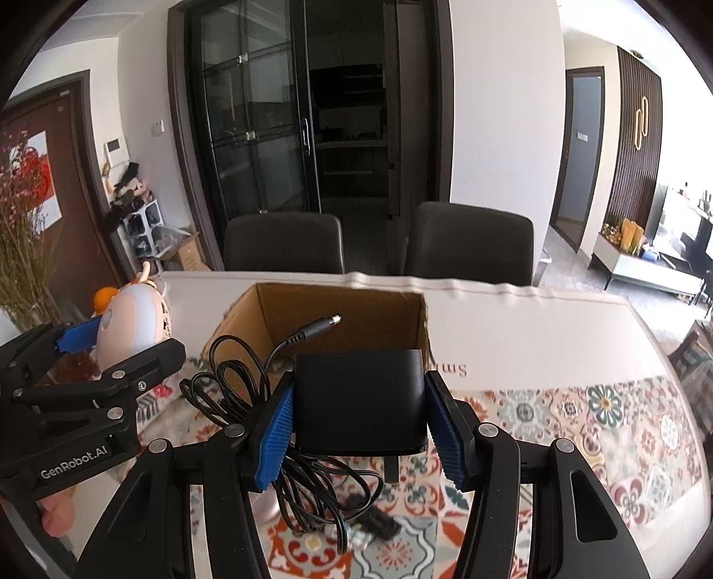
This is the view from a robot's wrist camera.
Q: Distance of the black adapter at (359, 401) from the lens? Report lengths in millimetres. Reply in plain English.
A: The black adapter at (359, 401) lies at roughly 99 mm from the camera.
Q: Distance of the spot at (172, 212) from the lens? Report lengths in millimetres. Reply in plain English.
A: The spot at (172, 212) lies at roughly 1502 mm from the camera.
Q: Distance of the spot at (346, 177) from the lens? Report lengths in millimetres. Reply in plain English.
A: The spot at (346, 177) lies at roughly 3104 mm from the camera.
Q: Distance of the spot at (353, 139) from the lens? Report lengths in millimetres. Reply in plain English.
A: The spot at (353, 139) lies at roughly 2949 mm from the camera.
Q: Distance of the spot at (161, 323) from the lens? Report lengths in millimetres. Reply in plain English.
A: The spot at (161, 323) lies at roughly 122 mm from the camera.
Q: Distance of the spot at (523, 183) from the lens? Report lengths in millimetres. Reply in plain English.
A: The spot at (523, 183) lies at roughly 1134 mm from the camera.
